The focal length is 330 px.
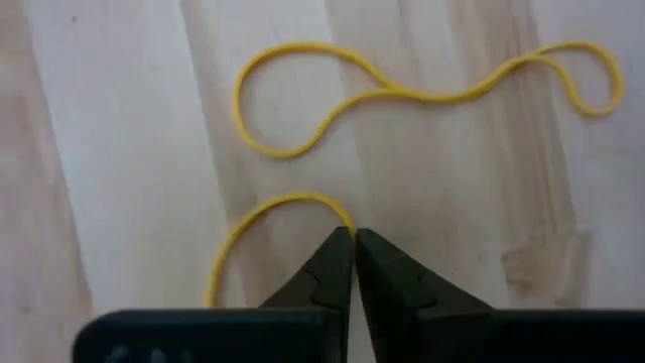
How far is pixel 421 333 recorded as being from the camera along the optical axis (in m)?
0.054

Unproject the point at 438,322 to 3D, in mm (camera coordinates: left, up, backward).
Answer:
(-17, -20, -48)

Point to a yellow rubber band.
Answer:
[246,221]

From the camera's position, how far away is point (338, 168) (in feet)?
0.358

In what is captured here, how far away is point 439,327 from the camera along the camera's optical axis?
4.8 centimetres

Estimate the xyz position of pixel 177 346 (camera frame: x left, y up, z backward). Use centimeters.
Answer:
(1.6, -1.8, -3.5)

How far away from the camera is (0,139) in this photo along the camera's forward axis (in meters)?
0.106

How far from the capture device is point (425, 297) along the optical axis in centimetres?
6.1

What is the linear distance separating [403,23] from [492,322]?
0.327 ft

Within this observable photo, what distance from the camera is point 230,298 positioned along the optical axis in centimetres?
11.1

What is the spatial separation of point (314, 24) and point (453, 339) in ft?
0.326

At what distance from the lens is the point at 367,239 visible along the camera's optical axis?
0.310 feet

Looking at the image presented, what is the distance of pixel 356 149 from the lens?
109 mm
